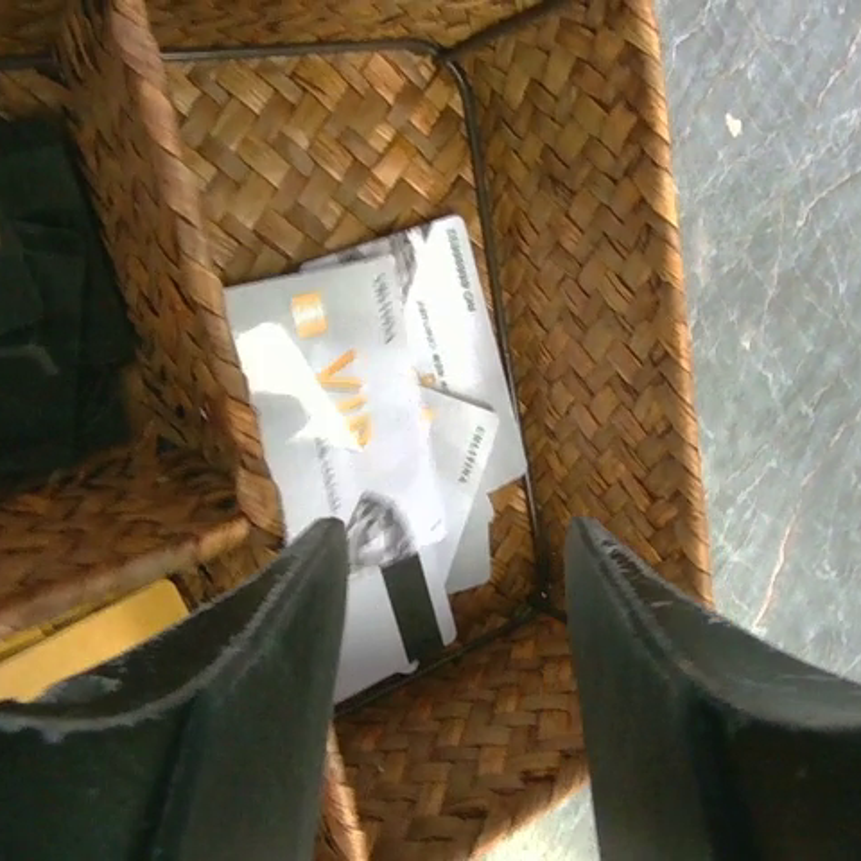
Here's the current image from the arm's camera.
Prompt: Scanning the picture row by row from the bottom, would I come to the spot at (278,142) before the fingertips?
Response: no

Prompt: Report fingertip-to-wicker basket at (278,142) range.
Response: 11.0 cm

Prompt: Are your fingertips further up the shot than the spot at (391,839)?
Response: yes

